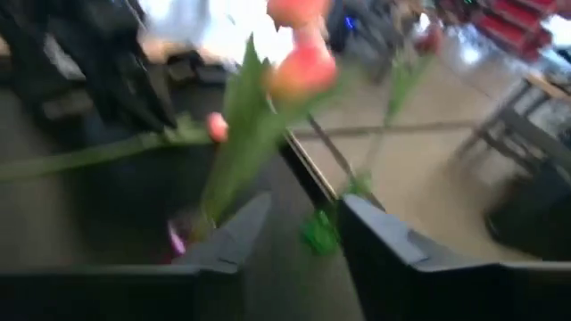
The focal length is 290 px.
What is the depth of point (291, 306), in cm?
33.7
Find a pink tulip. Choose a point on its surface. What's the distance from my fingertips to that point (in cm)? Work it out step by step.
Where the fingertips would meet: at (311, 206), depth ≈ 10.9 cm
Pink tulip: at (217, 125), depth ≈ 48.4 cm
Forward = object depth - fingertip depth = 48.4 - 10.9 = 37.5 cm
Right of the fingertips ≈ -12.2 cm
Down from the fingertips ≈ -7.2 cm
Total distance = sqrt(forward^2 + right^2 + down^2) = sqrt(37.5^2 + (-12.2)^2 + (-7.2)^2) = 40.1 cm
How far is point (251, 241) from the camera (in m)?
0.07
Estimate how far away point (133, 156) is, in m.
0.41
